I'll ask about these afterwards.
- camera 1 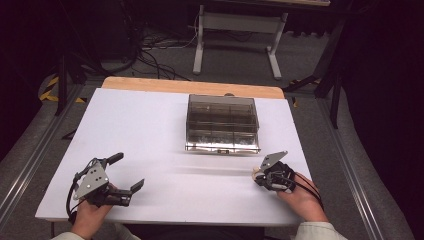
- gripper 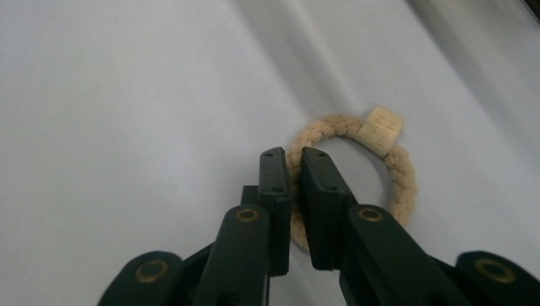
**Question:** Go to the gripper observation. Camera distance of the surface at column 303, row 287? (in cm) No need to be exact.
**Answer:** Around 10 cm.

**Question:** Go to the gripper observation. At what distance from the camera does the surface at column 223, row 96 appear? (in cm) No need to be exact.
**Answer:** Around 11 cm.

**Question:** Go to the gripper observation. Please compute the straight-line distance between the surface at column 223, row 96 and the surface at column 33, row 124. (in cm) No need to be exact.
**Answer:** Around 7 cm.

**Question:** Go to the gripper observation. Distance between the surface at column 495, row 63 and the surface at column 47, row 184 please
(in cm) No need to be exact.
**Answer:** Around 19 cm.

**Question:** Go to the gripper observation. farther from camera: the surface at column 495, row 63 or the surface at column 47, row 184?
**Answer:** The surface at column 495, row 63.

